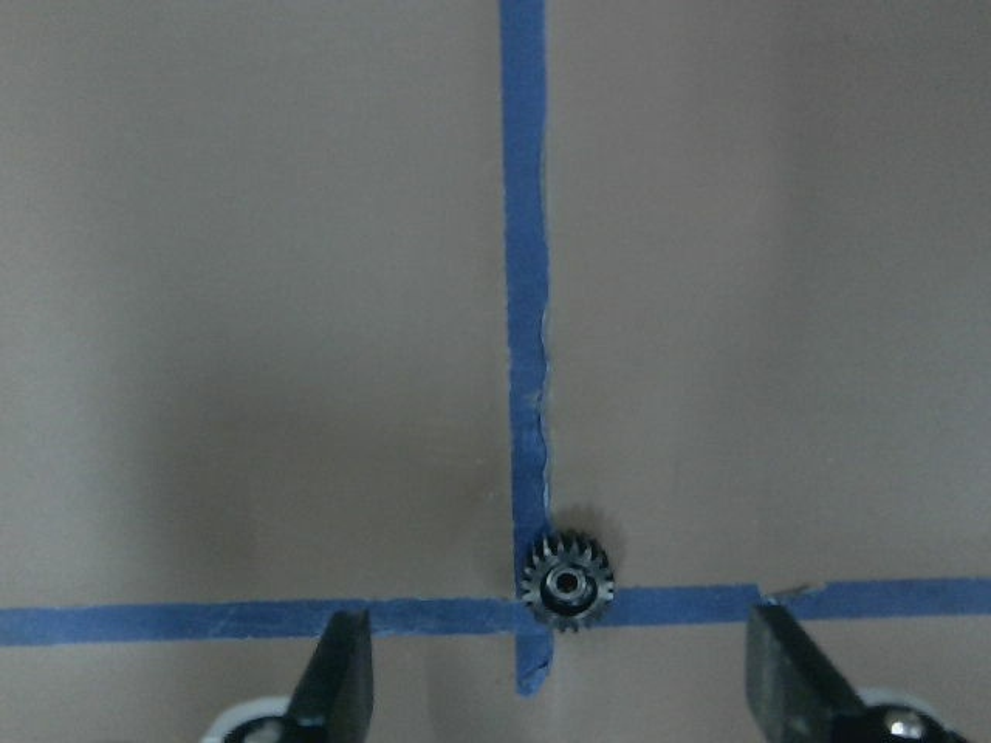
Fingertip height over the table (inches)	0.7
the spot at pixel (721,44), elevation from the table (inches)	0.0
